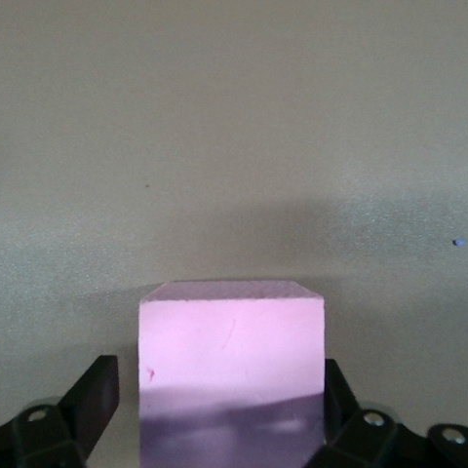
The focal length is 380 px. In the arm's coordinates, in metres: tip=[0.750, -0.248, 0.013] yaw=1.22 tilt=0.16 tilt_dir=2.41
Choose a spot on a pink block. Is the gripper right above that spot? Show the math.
Pink block: pixel (232, 350)
Going straight down, the gripper lands at: (217, 380)
Error right in the image ≈ 0.005 m
Error up in the image ≈ 0.023 m
Image right, in the arm's axes = (cos(yaw), sin(yaw)) = (cos(1.22), sin(1.22)) = (0.344, 0.939)
Image up, in the arm's axes = (-sin(yaw), cos(yaw)) = (-0.939, 0.344)
Move = error right × image right + error up × image up = 0.005 × (0.344, 0.939) + 0.023 × (-0.939, 0.344) = (-0.020, 0.013) m
New position = tip + move = (0.750, -0.248) + (-0.020, 0.013) = (0.730, -0.235) m
Distance to move = √((-0.020)² + 0.013²) = 0.024 m
Lined up (within 0.02 m)? 0.024 ≥ 0.02, so no
